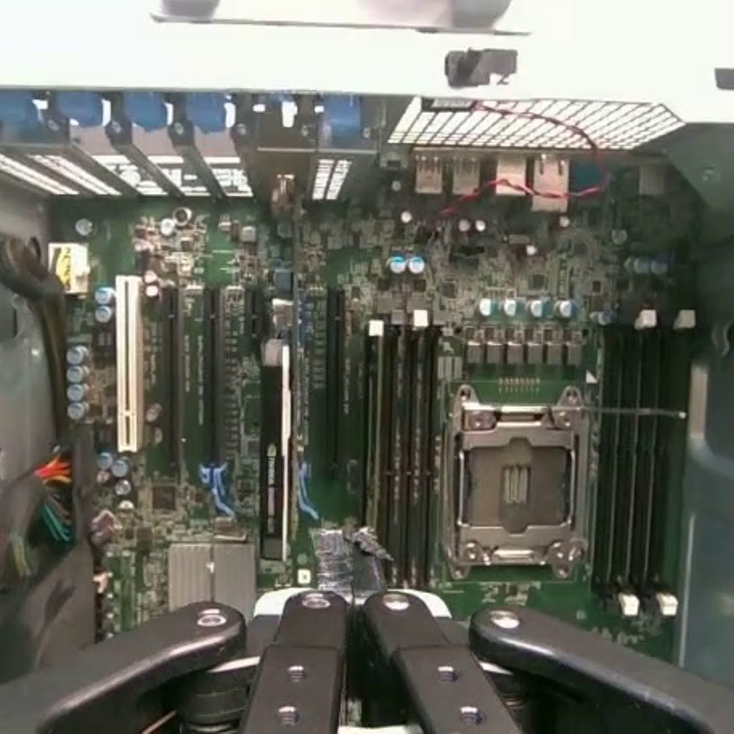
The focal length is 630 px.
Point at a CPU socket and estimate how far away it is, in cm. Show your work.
Location: (514, 460)
Opposite edges: (514, 563), (516, 404)
Size in pixels = sqrt((516 - 514)^2 + (563 - 404)^2) = 159 px
Real size: about 8.4 cm
Depth = focal length * real size / size in pixels = 630 * 8.4 / 159 = 33.3 cm
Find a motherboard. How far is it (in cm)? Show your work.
Location: (439, 387)
Opposite edges: (68, 389), (677, 413)
Size in pixels = sqrt((677 - 68)^2 + (413 - 389)^2) = 609 px
Real size: about 31.2 cm
Depth = focal length * real size / size in pixels = 630 * 31.2 / 609 = 32.3 cm
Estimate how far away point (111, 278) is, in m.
0.316
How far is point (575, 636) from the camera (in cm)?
9.7
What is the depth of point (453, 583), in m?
0.333
